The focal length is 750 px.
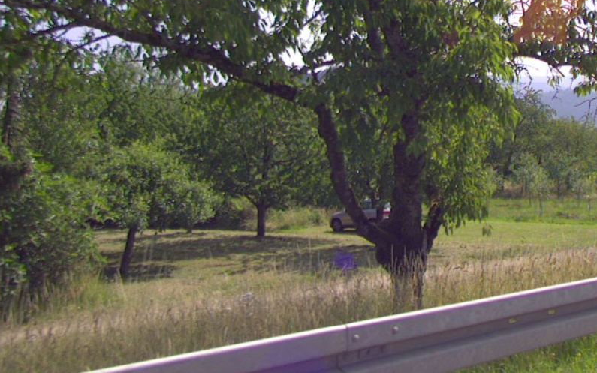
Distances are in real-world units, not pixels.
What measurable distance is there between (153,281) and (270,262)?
401 centimetres

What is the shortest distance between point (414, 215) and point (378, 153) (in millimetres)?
1729

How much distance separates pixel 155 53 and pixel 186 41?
1.37m

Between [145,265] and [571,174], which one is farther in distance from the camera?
[571,174]

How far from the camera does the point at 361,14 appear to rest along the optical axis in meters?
7.50

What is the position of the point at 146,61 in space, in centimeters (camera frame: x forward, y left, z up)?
(851, 166, 134)

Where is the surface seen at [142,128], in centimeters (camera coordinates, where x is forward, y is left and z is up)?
(4221, 841, 310)

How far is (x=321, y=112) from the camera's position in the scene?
8.03 meters

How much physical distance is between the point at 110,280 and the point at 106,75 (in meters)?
14.1

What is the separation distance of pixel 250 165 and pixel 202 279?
869 cm

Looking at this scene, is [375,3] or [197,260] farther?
[197,260]

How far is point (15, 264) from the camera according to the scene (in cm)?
1594

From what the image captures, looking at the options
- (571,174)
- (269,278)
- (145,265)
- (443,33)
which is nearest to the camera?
(443,33)

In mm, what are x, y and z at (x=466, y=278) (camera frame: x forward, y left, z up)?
(17292, -3974, -2094)

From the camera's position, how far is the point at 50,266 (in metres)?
18.3

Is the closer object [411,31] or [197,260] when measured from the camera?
[411,31]

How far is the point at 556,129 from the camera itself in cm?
7206

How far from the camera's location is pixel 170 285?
1978 centimetres

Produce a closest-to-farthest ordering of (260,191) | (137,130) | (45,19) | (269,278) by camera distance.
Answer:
(45,19)
(269,278)
(260,191)
(137,130)

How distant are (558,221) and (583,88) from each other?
29.0 metres

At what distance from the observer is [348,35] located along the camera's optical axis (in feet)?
23.3

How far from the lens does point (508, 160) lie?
75.4 meters

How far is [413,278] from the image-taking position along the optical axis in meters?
20.0
